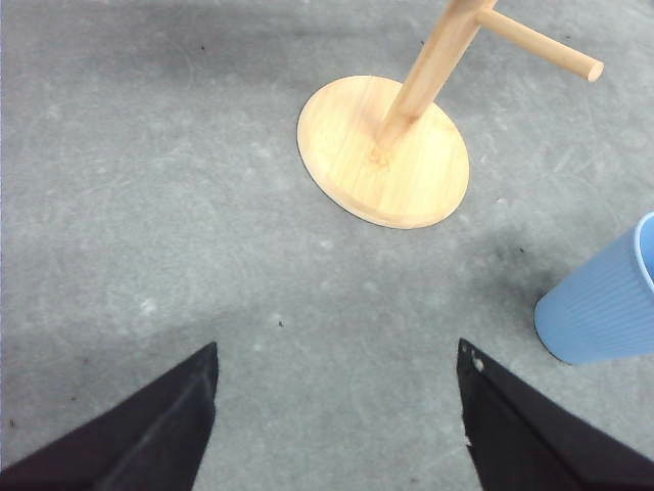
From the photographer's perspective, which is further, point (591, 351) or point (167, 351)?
point (591, 351)

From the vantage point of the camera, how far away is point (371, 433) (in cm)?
28.6

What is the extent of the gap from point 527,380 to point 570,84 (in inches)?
14.53

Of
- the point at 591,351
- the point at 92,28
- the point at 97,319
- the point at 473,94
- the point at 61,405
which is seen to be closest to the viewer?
the point at 61,405

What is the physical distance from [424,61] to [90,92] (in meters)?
0.239

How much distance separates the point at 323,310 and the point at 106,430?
233 millimetres

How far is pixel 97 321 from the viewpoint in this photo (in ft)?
0.880

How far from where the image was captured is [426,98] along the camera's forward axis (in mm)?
334

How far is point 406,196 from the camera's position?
14.51 inches

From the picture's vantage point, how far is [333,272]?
1.083ft

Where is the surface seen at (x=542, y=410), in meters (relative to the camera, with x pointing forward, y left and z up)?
(0.091, -0.039, -0.032)

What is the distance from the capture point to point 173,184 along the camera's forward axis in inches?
12.74

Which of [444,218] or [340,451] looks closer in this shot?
[340,451]

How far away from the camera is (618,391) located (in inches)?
14.06

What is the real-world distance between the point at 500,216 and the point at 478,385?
0.322 metres

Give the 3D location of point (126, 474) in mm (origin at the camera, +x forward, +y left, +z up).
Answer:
(78, 36, -38)

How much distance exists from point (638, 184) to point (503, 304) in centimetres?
24.8

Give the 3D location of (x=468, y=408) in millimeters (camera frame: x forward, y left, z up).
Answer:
(116, -32, -41)

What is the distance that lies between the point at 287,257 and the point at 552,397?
0.706 ft

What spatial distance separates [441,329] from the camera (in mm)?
335

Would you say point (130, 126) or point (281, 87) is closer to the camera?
point (130, 126)

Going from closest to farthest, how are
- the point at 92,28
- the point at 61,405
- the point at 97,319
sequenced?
the point at 61,405 → the point at 97,319 → the point at 92,28

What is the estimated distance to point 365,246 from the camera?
0.349 m
